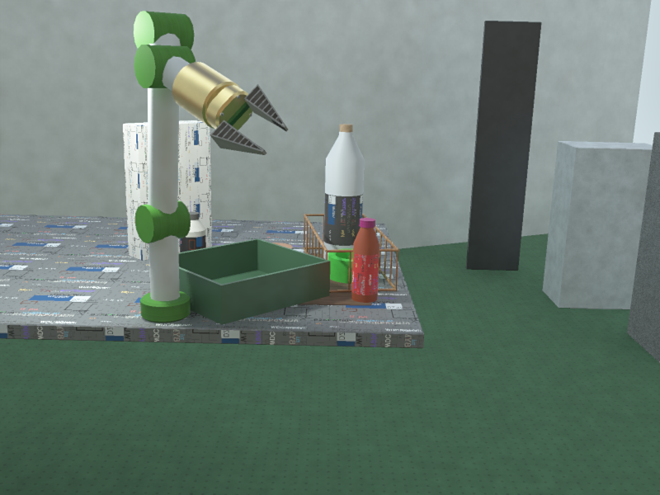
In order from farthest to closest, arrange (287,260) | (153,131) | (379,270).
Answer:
(379,270) → (287,260) → (153,131)

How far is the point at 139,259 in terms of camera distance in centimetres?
164.6

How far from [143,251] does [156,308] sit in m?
0.418

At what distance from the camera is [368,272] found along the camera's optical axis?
4.495 feet

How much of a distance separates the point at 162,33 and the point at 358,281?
22.42 inches

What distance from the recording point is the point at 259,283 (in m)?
1.288

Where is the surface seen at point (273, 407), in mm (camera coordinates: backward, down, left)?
(-2838, 629, 223)

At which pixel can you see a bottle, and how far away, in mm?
(365, 263), 1365 mm

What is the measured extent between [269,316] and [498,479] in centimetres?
142.2

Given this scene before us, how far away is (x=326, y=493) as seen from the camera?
2277 mm

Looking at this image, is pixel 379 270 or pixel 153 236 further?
pixel 379 270

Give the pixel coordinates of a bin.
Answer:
(253, 289)

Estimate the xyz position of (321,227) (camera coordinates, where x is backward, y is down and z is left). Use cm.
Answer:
(-201.7, -5.7, 2.4)

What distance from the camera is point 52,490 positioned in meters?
2.256

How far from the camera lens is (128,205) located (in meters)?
1.639

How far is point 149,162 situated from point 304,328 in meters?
0.385

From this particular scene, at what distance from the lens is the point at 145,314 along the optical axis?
4.124 feet

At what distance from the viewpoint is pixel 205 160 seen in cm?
171.0

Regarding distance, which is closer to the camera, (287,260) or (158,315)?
(158,315)
